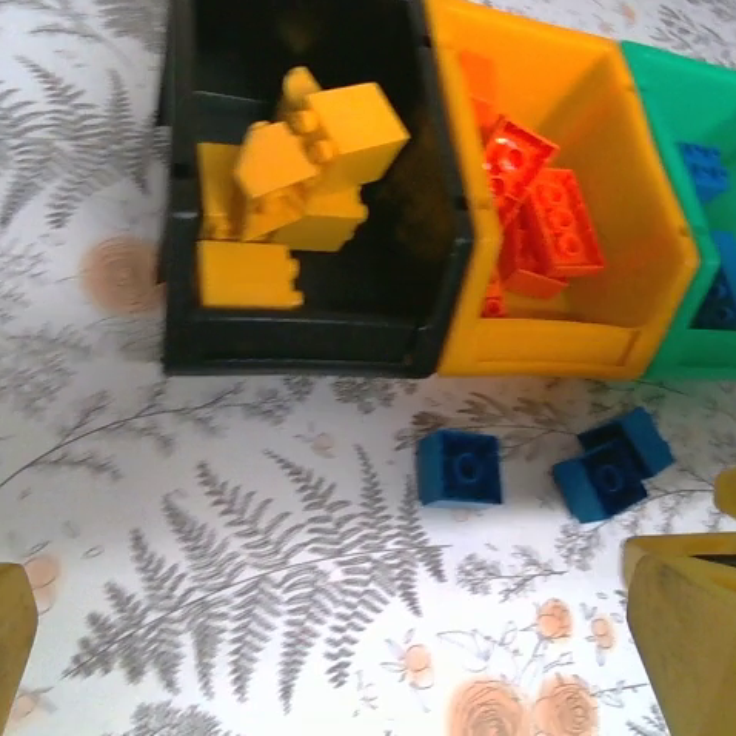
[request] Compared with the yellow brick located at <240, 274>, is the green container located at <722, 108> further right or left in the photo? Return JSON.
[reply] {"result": "right"}
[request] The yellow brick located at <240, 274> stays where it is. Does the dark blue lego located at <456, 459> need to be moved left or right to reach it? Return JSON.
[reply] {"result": "left"}
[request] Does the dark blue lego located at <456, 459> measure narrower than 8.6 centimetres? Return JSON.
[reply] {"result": true}
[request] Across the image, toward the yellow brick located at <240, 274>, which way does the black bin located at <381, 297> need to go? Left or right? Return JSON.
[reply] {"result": "left"}
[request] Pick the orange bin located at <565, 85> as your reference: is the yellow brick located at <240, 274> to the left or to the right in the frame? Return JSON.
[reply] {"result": "left"}
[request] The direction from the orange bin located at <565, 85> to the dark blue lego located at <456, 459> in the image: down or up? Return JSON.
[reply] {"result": "down"}
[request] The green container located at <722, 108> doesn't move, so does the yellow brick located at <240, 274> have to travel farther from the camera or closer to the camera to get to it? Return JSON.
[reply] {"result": "farther"}
